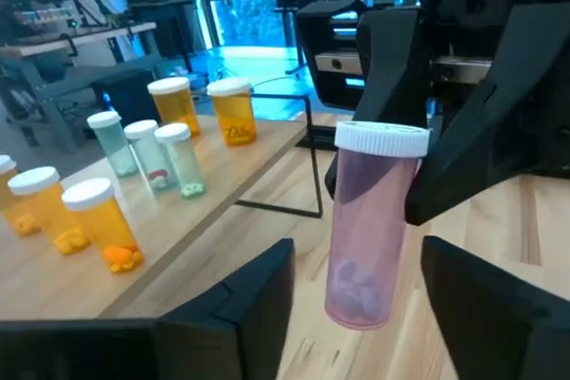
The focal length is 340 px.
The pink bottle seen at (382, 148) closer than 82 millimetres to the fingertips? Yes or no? Yes.
